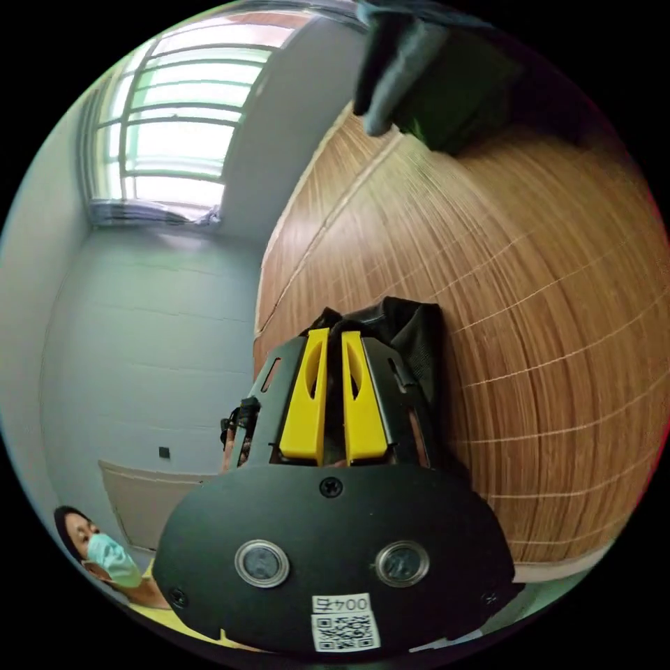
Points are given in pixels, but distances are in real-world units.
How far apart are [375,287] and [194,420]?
7.014 ft

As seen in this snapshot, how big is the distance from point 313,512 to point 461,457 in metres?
0.285

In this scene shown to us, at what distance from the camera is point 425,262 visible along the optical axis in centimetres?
31.4

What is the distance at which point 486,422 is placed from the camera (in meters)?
0.198

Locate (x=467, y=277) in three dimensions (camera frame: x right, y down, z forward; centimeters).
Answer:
(19.9, -9.4, 24.3)

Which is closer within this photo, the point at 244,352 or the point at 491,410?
the point at 491,410

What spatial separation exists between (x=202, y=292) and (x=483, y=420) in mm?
2577

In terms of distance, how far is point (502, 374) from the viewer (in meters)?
0.191

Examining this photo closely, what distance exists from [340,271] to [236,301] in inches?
79.27

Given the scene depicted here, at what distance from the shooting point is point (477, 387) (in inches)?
8.63

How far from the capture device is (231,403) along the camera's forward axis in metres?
1.829

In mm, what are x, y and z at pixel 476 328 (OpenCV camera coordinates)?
(197, -16, 230)

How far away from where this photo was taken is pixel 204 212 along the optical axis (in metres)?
1.878

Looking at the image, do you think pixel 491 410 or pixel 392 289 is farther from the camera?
pixel 392 289

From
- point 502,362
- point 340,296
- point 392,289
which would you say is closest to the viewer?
point 502,362

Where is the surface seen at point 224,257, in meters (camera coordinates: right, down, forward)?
(-1.473, -1.081, 2.179)

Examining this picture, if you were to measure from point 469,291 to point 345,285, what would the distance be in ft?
1.127

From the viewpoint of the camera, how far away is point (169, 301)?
1.705 meters

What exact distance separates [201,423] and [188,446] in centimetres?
29.2

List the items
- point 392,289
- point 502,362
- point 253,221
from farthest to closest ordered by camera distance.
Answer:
point 253,221 > point 392,289 > point 502,362

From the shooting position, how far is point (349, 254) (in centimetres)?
52.3

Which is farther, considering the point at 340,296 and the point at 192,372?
the point at 192,372

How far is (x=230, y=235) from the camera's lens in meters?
2.229
